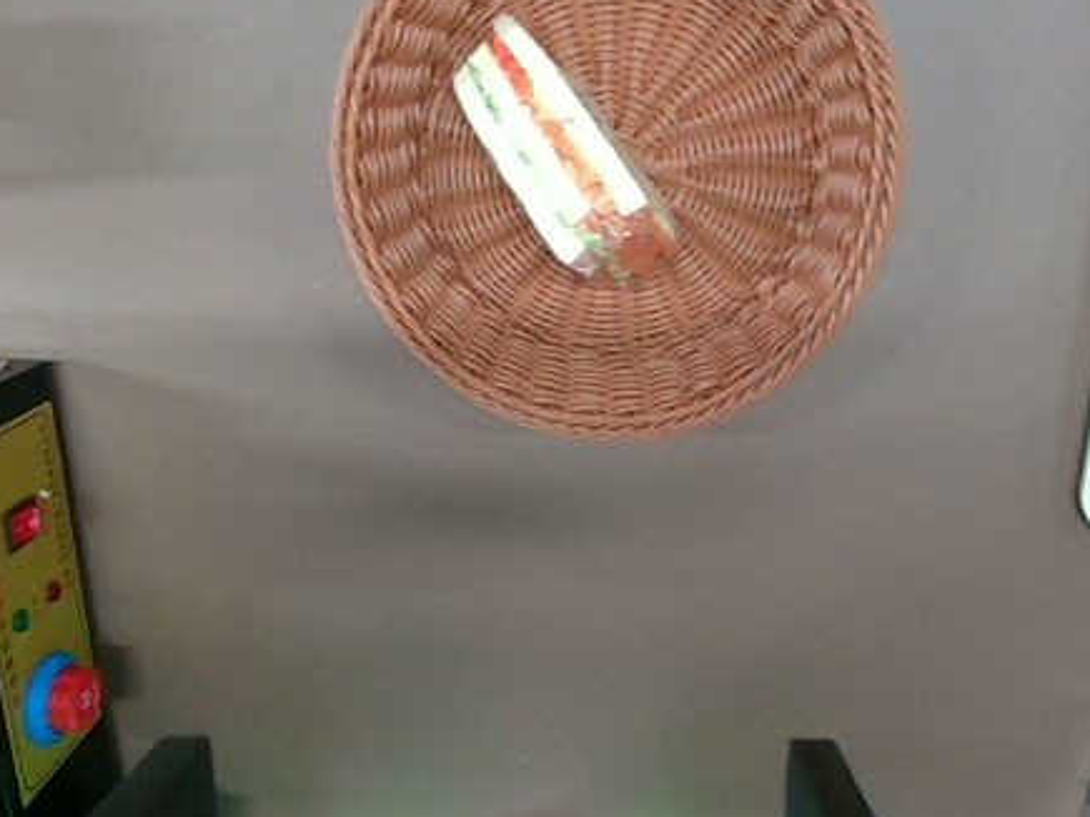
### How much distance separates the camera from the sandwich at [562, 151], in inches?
17.8

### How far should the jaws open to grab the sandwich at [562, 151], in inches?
2.1

